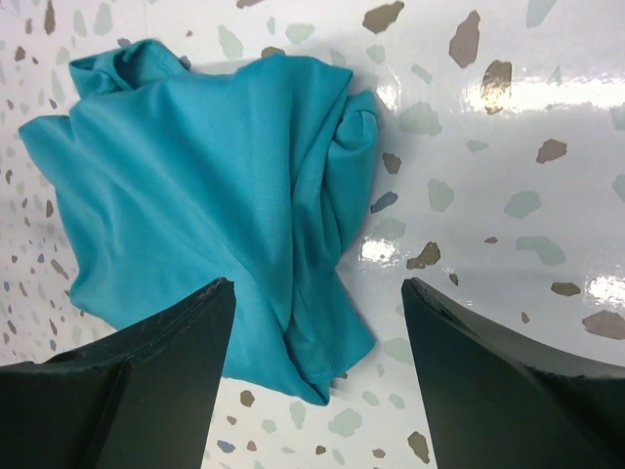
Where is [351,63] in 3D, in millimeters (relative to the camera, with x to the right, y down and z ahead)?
(15, -86, 185)

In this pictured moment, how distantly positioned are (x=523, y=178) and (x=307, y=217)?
0.308 ft

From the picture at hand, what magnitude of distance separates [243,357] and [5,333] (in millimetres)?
453

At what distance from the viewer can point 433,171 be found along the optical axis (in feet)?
0.582

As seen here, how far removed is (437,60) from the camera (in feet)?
0.543

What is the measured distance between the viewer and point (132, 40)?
25.4 cm

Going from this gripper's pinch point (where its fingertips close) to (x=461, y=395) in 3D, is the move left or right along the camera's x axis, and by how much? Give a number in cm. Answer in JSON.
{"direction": "right", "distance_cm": 3.5}

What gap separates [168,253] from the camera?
9.46 inches

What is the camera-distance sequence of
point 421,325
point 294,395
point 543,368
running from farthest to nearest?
point 294,395 → point 421,325 → point 543,368

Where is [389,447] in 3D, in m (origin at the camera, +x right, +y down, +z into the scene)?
(0.041, 0.123, 0.226)

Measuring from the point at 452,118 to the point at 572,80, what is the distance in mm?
45

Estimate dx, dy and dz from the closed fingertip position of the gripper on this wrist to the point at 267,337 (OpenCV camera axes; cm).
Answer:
(-2.5, 3.1, 4.4)

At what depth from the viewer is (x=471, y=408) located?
0.084m

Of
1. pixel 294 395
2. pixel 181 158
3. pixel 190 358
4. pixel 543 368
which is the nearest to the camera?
pixel 543 368

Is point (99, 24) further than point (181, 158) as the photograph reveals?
Yes

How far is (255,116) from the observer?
0.169 metres

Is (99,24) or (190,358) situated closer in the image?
(190,358)

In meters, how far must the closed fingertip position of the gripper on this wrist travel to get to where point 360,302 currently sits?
0.070

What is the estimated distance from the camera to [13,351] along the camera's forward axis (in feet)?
1.590

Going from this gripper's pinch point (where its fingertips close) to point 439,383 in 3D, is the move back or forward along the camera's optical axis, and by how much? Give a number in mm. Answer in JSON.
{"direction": "back", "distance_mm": 44}

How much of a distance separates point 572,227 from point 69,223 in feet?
1.045

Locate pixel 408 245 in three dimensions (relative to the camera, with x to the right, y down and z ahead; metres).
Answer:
(0.044, 0.003, 0.191)

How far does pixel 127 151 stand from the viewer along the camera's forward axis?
22.0 cm

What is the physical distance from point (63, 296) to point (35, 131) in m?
0.186

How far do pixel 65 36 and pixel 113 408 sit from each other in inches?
12.94

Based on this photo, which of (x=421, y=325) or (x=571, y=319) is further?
(x=571, y=319)

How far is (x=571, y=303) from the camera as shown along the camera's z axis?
16.1 cm
